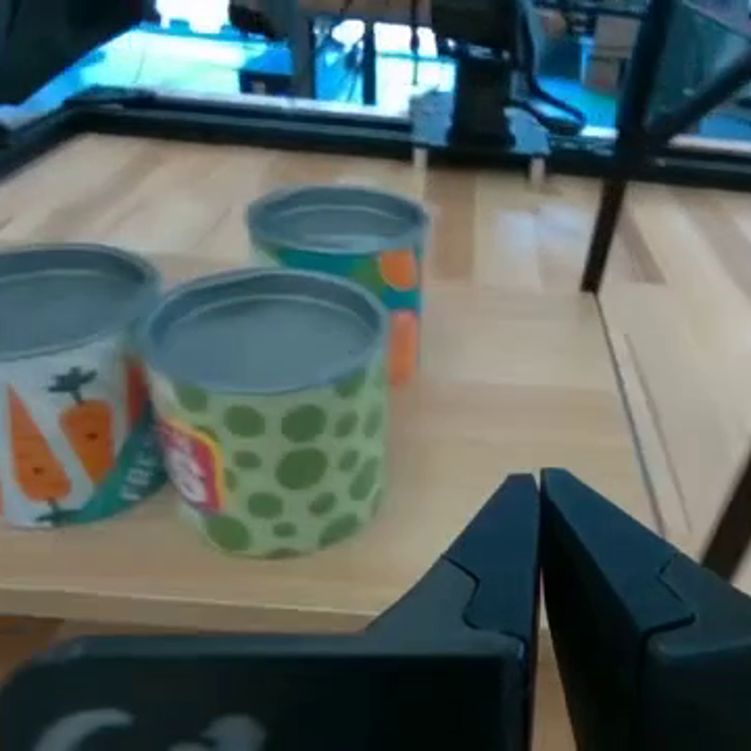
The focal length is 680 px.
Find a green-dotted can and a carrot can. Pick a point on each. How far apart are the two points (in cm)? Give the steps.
Green-dotted can: at (263, 341), depth ≈ 19.4 cm
Carrot can: at (9, 330), depth ≈ 18.5 cm
Difference across the image ≈ 6.8 cm
Depth difference = 19.4 − 18.5 = 0.9 cm
Distance = √(difference across the image² + depth difference²) = √(6.8² + 0.9²) = 6.9 cm
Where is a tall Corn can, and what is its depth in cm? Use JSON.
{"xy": [343, 230], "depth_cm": 25.4}
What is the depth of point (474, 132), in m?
0.621
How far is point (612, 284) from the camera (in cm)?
45.8
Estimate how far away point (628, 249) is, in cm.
50.7
